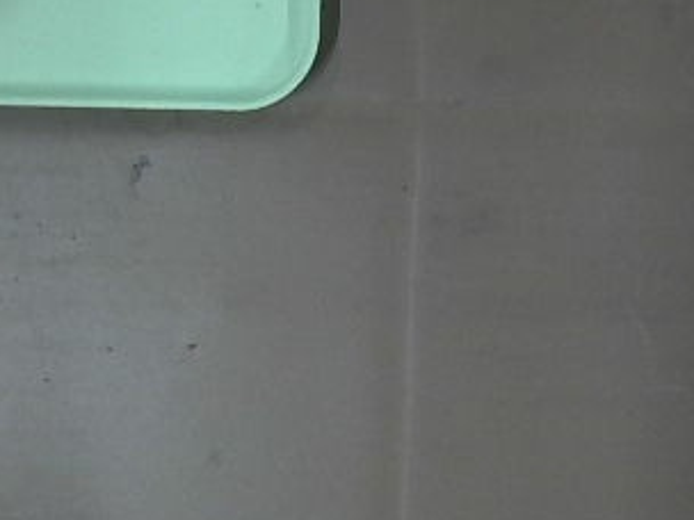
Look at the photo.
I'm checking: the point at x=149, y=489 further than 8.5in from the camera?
yep

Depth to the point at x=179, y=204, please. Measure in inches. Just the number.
18.7

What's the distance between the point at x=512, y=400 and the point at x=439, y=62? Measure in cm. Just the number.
15.7

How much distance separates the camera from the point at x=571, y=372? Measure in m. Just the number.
0.480

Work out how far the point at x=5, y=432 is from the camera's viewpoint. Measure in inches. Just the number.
19.5

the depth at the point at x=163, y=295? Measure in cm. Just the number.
48.3

